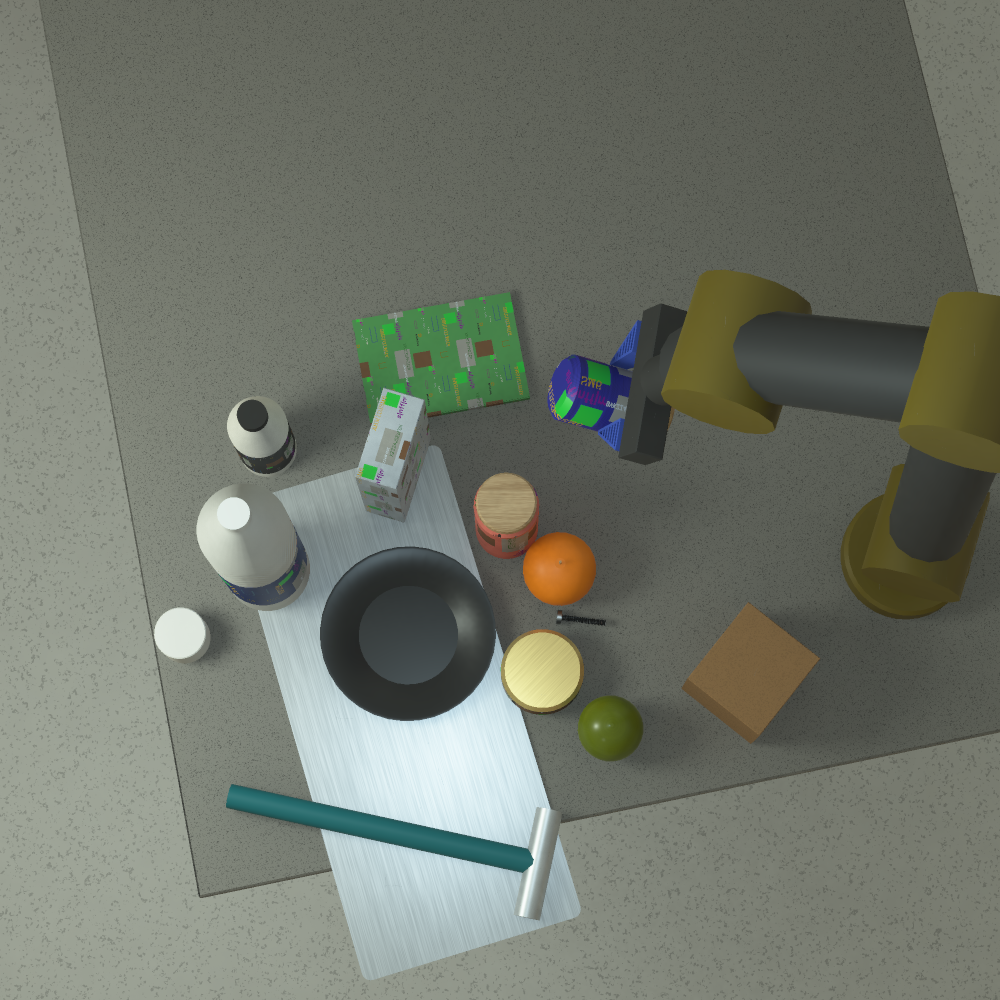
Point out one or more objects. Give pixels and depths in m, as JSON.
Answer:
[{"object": "book", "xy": [444, 355], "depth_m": 2.506}, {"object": "jar", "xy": [506, 515], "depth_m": 2.331}]

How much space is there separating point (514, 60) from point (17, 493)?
3.986ft

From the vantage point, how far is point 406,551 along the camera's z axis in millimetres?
2456

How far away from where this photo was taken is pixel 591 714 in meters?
2.384

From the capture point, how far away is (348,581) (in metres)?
2.451

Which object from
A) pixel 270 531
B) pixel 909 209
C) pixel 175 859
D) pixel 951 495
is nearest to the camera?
pixel 951 495

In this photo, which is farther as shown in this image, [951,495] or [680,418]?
[680,418]

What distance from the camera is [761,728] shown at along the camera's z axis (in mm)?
2349

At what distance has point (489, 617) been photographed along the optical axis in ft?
8.012

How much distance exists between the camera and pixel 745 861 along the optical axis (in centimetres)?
333.6

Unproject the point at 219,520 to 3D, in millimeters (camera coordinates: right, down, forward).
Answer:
(-256, 19, 2163)

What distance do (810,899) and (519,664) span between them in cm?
107.5

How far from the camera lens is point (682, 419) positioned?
250.1 centimetres

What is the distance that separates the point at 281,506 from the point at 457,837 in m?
0.401

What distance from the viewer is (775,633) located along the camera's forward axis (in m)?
2.367

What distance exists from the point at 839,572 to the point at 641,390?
44.3 cm

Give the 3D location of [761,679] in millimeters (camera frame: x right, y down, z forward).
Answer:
(260, 178, 2358)

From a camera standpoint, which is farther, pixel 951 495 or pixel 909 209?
pixel 909 209
